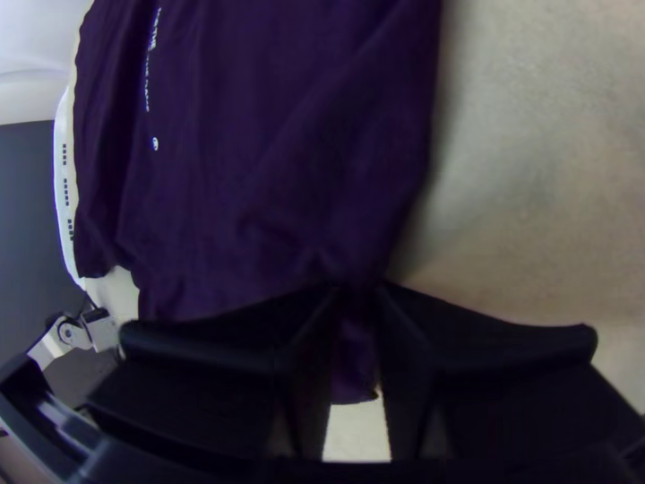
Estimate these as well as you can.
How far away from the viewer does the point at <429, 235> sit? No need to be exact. about 0.10 meters
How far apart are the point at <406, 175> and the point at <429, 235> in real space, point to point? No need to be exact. about 0.02 meters
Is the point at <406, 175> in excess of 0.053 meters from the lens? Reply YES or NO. YES
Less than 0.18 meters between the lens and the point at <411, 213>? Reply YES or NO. YES
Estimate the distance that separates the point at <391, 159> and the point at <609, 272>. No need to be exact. about 0.08 meters
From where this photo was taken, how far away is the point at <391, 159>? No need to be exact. about 0.09 meters
